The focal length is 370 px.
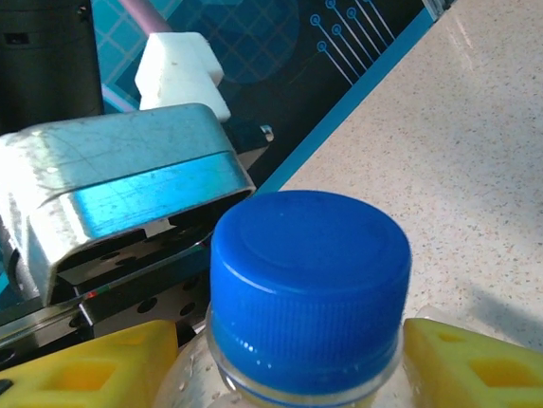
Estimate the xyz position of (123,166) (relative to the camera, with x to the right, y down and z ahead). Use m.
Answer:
(-0.027, -0.007, 0.069)

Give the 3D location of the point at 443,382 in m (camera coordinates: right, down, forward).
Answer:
(0.033, 0.035, 0.070)

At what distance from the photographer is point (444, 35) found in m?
0.55

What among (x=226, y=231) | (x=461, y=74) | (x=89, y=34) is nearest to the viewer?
(x=226, y=231)

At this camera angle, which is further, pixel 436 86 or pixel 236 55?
pixel 236 55

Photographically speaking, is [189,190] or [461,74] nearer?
[189,190]

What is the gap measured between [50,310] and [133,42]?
0.52m

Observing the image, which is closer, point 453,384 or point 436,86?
point 453,384

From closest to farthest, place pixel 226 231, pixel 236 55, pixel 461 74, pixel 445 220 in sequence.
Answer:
pixel 226 231 → pixel 445 220 → pixel 461 74 → pixel 236 55

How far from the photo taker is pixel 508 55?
444mm

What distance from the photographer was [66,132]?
6.9 cm

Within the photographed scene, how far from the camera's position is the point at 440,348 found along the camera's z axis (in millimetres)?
73

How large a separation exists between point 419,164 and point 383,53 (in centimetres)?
30.5

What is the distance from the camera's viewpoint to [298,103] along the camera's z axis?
0.66 meters

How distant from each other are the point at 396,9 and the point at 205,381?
71.8 cm

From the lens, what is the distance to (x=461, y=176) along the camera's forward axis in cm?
39.8

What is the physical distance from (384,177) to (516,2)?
301 mm

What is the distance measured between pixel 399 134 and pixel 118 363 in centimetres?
49.7

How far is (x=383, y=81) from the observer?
0.60 meters

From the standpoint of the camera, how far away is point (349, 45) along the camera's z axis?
0.64m

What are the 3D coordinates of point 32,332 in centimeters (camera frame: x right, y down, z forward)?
(-6.7, 3.6, 10.6)

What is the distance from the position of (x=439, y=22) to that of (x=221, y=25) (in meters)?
0.35

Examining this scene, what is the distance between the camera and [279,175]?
68.3 cm
